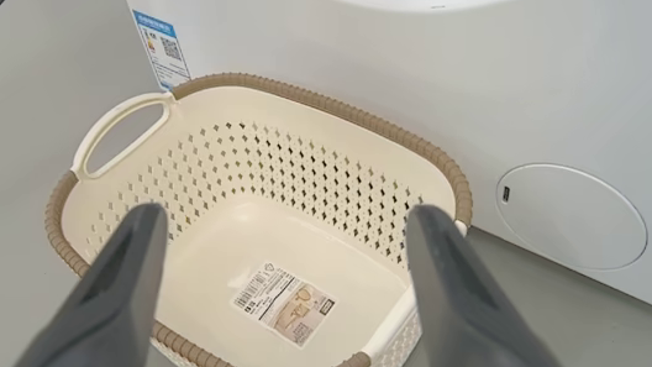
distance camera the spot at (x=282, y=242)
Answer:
Close to 55.7 centimetres.
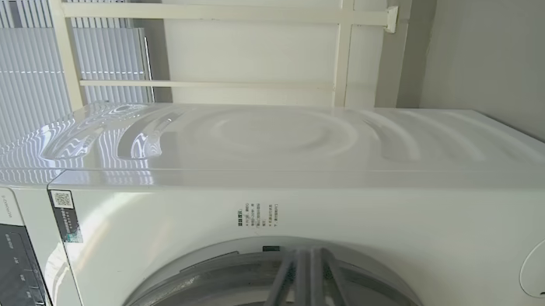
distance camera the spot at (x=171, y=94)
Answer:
Close to 119.8 centimetres.
